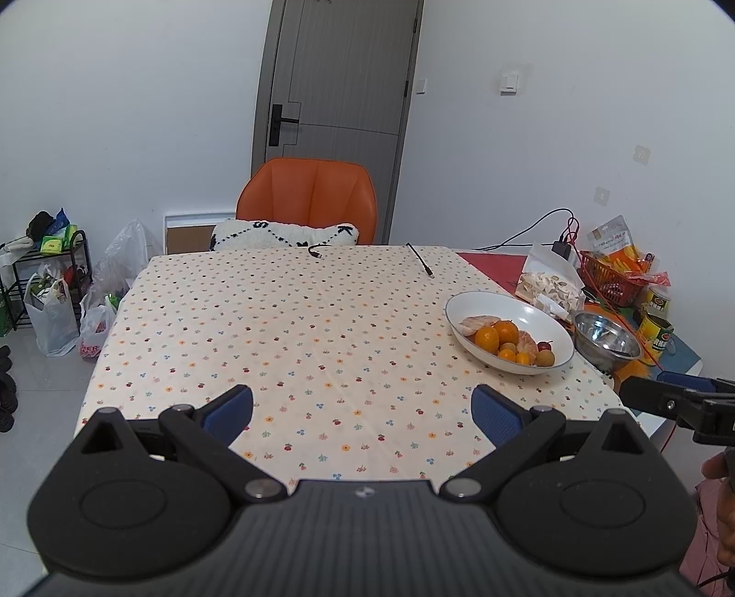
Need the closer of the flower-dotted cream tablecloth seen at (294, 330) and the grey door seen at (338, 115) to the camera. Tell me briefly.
It's the flower-dotted cream tablecloth.
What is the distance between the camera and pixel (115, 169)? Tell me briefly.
That's 1.34 m.
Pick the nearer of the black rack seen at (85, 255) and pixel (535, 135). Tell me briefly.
I'd say pixel (535, 135).
